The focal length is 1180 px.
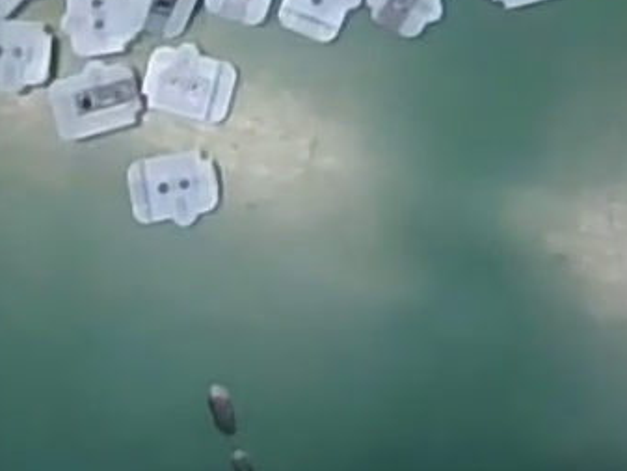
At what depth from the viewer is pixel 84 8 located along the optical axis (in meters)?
0.287

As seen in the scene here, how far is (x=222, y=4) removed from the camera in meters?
0.285

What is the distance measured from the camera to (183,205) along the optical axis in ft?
0.949

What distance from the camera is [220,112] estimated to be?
0.288m
